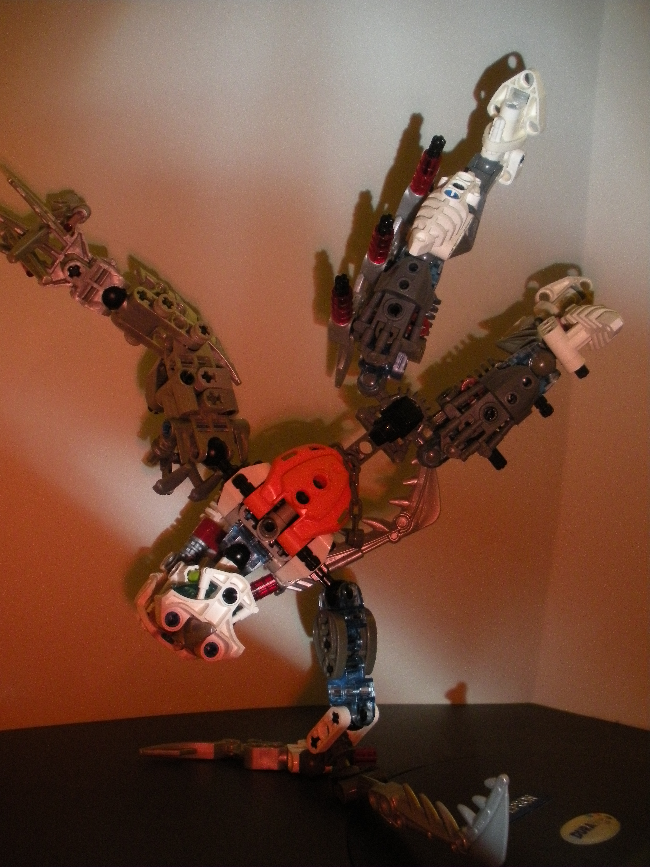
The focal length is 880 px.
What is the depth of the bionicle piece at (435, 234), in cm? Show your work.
Edge pixels: (532, 68), (361, 393)
Actual span ~ 14.3 cm
Span in the image = sqrt((532 - 361)**2 + (393 - 68)**2) = 367 px
Distance from the camera = focal length * actual span / span in the image = 880 * 14.3 / 367 = 34.3 cm
